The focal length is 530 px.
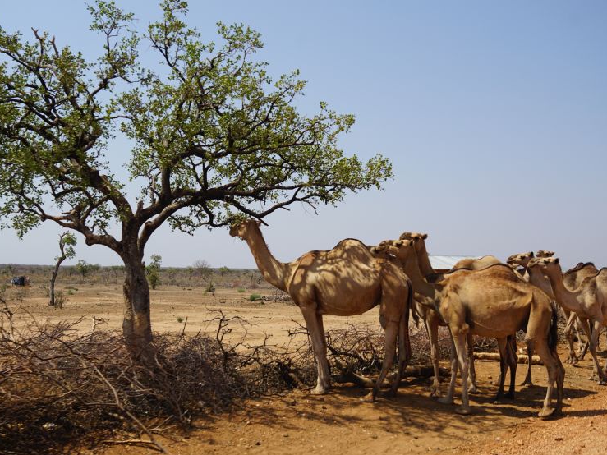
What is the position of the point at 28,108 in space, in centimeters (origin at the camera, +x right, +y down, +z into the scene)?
(-481, -209, 900)

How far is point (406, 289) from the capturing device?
360 inches

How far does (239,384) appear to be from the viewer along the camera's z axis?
8.99m

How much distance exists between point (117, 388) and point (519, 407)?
6.53 meters

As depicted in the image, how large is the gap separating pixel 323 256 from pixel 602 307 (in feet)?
20.0

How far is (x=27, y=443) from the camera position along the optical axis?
6.41 metres

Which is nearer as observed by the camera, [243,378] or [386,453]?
[386,453]

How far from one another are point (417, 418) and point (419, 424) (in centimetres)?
24

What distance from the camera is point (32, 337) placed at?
24.6 ft

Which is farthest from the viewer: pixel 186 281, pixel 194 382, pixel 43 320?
pixel 186 281

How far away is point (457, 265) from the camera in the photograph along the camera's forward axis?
1153 centimetres

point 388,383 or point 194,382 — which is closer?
point 194,382

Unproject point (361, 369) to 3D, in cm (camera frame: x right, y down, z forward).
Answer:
(118, 289, 1074)

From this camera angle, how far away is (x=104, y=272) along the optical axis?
76660mm

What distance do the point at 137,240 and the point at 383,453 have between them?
5.71 m

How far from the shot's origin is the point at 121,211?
9436mm

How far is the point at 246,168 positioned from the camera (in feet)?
32.5

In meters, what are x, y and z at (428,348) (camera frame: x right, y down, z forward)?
(2.86, 2.78, 12.22)

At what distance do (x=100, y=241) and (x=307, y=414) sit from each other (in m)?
4.75

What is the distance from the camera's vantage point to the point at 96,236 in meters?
9.38

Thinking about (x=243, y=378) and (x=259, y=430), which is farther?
(x=243, y=378)

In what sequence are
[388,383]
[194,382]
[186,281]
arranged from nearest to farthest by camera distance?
1. [194,382]
2. [388,383]
3. [186,281]

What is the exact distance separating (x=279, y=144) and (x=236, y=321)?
13.0m
